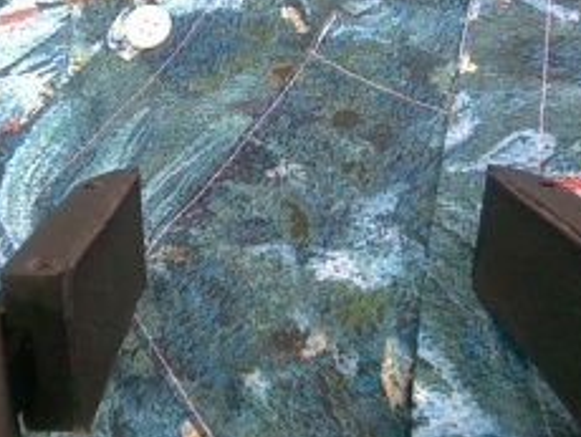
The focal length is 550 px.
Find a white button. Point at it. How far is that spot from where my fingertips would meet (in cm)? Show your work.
Where the fingertips would meet: at (307, 205), depth ≈ 11.2 cm
White button: at (147, 26), depth ≈ 15.5 cm
Forward = object depth - fingertip depth = 15.5 - 11.2 = 4.3 cm
Right of the fingertips ≈ -4.2 cm
Down from the fingertips ≈ -4.8 cm
Distance = sqrt(forward^2 + right^2 + down^2) = sqrt(4.3^2 + (-4.2)^2 + (-4.8)^2) = 7.7 cm
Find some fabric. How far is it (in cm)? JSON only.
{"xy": [440, 23], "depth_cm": 14.4}
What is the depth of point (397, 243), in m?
0.113
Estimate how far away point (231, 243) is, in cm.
11.9
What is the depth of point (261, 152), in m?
0.130
